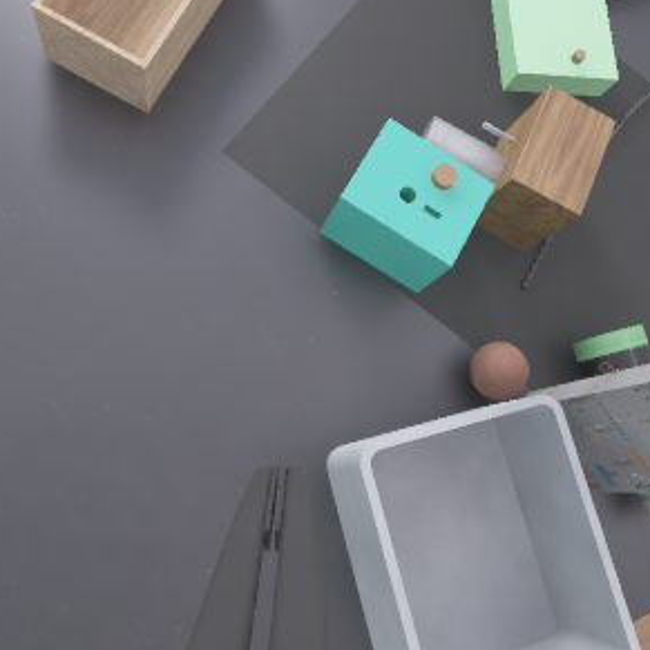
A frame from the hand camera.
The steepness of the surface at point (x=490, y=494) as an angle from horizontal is 0°.
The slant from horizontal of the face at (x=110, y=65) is 90°.
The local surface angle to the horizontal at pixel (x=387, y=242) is 89°.
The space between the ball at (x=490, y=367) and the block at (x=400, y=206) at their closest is 6.3 cm.
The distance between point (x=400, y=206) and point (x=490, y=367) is 13.6 cm.
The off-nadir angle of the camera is 17°.
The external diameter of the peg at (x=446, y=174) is 1.8 cm.
